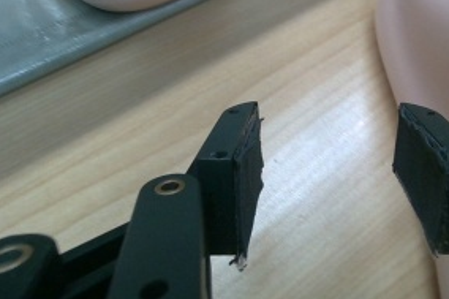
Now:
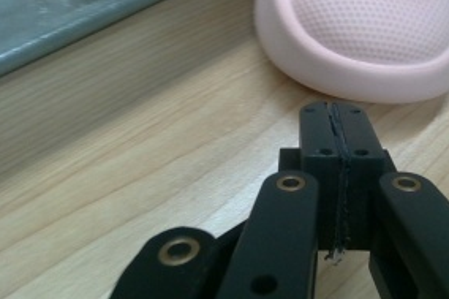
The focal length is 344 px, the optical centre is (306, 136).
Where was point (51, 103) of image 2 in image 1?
[53, 112]
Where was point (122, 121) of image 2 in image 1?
[110, 125]
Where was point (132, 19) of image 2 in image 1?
[118, 45]
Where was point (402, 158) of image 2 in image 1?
hidden
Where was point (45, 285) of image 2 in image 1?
hidden
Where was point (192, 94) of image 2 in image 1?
[166, 103]
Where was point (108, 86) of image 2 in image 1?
[99, 98]
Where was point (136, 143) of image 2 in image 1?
[122, 141]
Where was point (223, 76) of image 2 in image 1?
[192, 89]
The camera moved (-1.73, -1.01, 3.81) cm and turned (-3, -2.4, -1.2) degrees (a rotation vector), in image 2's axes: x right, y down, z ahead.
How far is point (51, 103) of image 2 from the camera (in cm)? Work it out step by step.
Same point in image 1: (53, 112)
Lens distortion: small
Without the rotation = (53, 112) rotated by (3, 2.4, 1.2) degrees = (74, 90)
Shift in x = 74 − 51 = 23 px
Pixels from centre = 74 − 306 = -232 px
Depth = (focal length × move right − pixels from centre × move ahead) ÷ shift = (344 × (-1.73) − (-232) × 3.81) ÷ 23 = (-595.12 − (-883.92)) ÷ 23 = 288.8 ÷ 23 = 12.6 cm
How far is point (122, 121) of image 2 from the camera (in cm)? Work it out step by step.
Same point in image 1: (110, 125)
Lens distortion: small
Without the rotation = (110, 125) rotated by (3, 2.4, 1.2) degrees = (128, 103)
Shift in y = 103 − 121 = -18 px
Pixels from centre = 103 − 136 = -33 px
Depth = (focal length × move down − pixels from centre × move ahead) ÷ shift = (344 × (-1.01) − (-33) × 3.81) ÷ (-18) = (-347.44 − (-125.73)) ÷ (-18) = -221.71 ÷ (-18) = 12.3 cm
